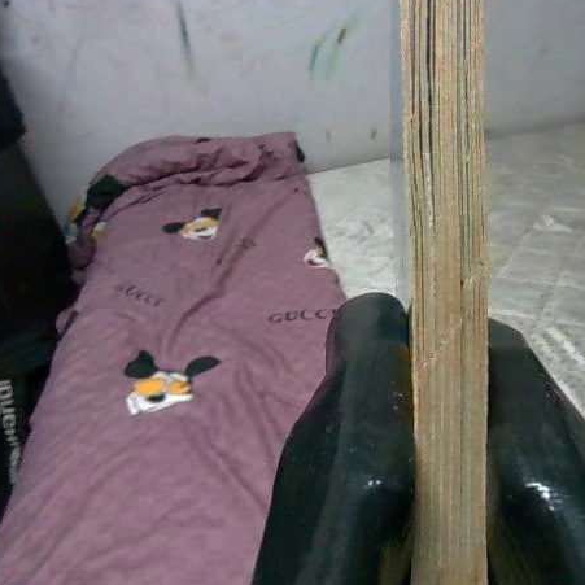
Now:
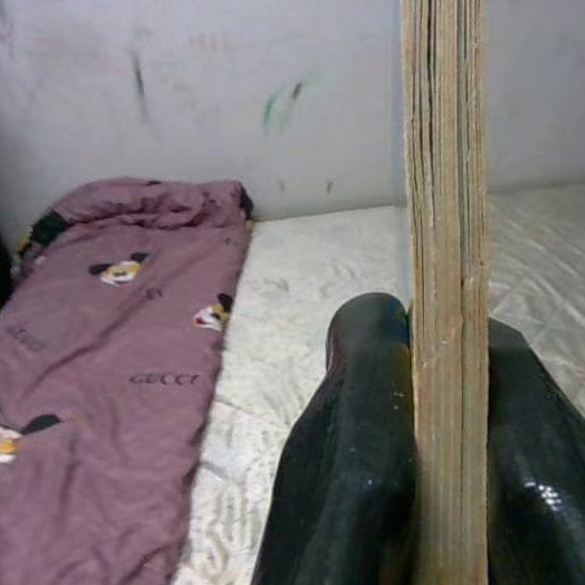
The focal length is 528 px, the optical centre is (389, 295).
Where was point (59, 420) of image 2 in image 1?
[218, 360]
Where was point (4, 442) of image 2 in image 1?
[172, 385]
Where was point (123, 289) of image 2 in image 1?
[213, 243]
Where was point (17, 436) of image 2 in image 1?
[183, 378]
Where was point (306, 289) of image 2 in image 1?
[390, 230]
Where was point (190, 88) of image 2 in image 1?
[236, 38]
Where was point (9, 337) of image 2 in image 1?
[123, 295]
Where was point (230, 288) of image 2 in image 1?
[319, 233]
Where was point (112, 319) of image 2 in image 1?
[219, 269]
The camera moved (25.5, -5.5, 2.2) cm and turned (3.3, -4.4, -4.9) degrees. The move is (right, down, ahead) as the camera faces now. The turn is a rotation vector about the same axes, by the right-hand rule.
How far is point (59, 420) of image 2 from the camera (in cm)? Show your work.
Match in image 1: (218, 360)
Lens distortion: small
Corrected for the turn = (218, 360) rotated by (-3.3, 4.4, 4.9) degrees = (255, 376)
Disparity in x = 255 − 59 = 196 px
Pixels from centre = 255 − 389 = -134 px
Depth = (focal length × move right − pixels from centre × move ahead) ÷ disparity = (528 × 25.5 − (-134) × 2.2) ÷ 196 = (13464 − (-294.8)) ÷ 196 = 13758.8 ÷ 196 = 70.2 cm
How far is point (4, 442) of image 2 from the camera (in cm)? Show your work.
Match in image 1: (172, 385)
Lens distortion: small
Corrected for the turn = (172, 385) rotated by (-3.3, 4.4, 4.9) degrees = (208, 397)
Disparity in x = 208 − 4 = 204 px
Pixels from centre = 208 − 389 = -181 px
Depth = (focal length × move right − pixels from centre × move ahead) ÷ disparity = (528 × 25.5 − (-181) × 2.2) ÷ 204 = (13464 − (-398.2)) ÷ 204 = 13862.2 ÷ 204 = 68.0 cm
